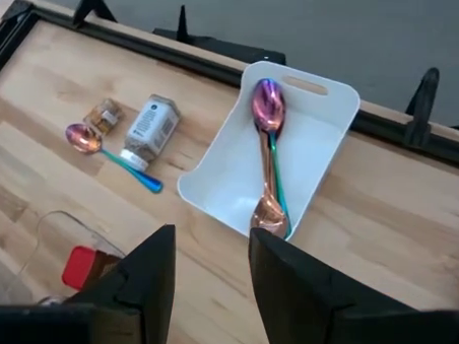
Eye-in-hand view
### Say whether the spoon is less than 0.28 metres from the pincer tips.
nope

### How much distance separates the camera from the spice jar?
0.471 metres

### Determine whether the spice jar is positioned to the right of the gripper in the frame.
nope

